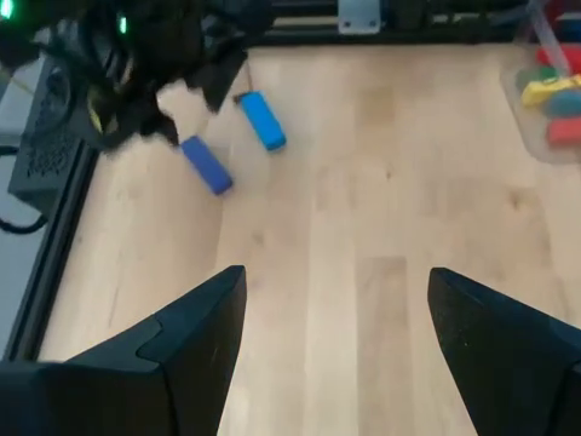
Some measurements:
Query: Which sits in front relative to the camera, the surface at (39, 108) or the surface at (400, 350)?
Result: The surface at (400, 350)
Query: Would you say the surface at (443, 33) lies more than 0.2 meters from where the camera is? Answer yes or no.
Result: Yes
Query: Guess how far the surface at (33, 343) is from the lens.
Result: 0.37 meters
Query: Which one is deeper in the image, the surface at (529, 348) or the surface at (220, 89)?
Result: The surface at (220, 89)
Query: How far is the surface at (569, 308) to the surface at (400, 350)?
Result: 0.16 meters
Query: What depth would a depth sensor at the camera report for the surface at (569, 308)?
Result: 0.35 meters
